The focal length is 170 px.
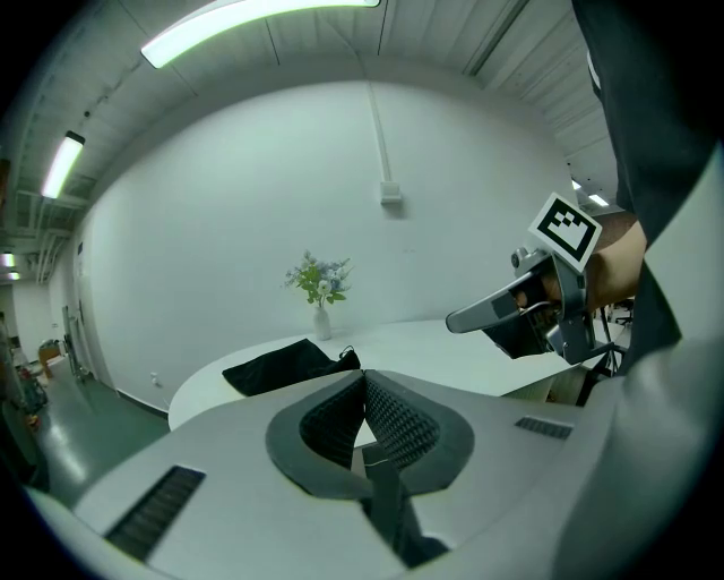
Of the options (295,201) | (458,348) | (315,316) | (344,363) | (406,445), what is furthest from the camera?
(295,201)

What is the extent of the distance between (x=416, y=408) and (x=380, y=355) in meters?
0.450

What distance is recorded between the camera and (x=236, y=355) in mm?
547

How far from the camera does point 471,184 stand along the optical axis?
0.769 metres

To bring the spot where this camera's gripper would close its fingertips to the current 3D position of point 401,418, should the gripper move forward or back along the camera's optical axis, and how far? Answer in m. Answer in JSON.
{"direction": "back", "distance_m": 0.038}

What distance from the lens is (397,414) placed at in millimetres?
74

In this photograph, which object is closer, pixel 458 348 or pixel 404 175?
pixel 458 348

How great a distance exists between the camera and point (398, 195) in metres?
0.706

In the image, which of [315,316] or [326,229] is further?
[326,229]

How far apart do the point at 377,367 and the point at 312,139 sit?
3.423ft

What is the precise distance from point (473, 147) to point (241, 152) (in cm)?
133.9

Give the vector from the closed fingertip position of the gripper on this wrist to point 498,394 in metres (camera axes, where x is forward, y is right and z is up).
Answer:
(0.134, 0.249, -0.149)

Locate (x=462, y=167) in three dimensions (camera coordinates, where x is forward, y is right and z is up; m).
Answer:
(0.759, 0.554, 0.680)

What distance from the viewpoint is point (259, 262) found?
2.358 feet

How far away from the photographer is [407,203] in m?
0.753

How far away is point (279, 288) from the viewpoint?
735 mm

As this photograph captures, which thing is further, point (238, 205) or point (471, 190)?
point (471, 190)

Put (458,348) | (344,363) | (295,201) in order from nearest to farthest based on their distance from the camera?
1. (344,363)
2. (458,348)
3. (295,201)

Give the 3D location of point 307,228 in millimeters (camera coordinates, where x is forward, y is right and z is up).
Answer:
(725, -251, 271)

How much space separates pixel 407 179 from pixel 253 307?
3.178ft

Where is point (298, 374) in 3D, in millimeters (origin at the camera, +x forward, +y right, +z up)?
(370, -155, -206)

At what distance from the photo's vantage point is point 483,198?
2.555 ft

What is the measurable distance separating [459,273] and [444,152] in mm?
682

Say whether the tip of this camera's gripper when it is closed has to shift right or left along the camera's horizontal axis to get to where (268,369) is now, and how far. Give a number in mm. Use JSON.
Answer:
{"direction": "left", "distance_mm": 228}

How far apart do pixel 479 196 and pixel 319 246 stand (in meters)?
0.899

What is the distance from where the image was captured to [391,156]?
2.393 feet

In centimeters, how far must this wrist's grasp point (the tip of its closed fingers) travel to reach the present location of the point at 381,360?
37.8
